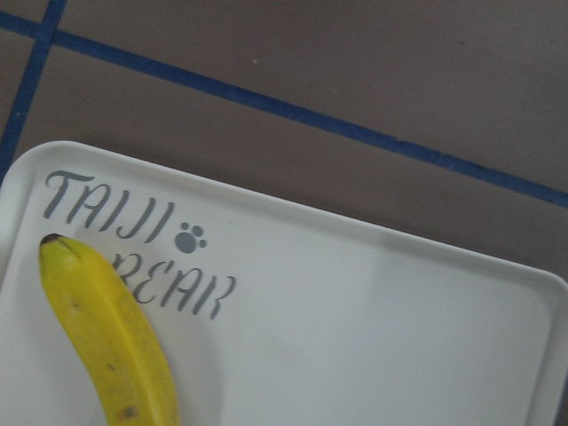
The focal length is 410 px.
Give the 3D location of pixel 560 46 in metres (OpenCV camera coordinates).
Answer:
(0.183, -0.112, 0.272)

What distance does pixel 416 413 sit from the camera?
0.257m

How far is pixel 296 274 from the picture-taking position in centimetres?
25.0

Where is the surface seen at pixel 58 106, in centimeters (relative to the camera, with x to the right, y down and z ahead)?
(-13.2, -6.4, 24.0)

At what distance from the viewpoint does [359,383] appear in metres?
0.253

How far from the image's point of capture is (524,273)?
0.869 ft

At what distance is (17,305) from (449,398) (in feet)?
0.864

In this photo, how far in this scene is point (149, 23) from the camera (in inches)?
9.68

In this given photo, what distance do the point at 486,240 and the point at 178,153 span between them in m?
0.201

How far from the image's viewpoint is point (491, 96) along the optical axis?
0.268m

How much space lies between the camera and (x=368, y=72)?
0.260 m

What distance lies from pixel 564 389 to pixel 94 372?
0.287 meters

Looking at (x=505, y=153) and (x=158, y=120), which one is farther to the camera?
(x=505, y=153)

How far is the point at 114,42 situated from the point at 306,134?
4.96 inches

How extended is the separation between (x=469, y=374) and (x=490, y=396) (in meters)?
0.020

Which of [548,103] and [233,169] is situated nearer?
[233,169]

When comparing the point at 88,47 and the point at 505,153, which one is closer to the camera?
the point at 88,47

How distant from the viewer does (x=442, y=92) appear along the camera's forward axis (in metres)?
0.264

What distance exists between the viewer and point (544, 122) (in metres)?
0.271

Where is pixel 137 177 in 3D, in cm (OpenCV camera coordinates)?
(-8.6, -2.2, 24.0)

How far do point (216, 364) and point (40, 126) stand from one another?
0.565 feet
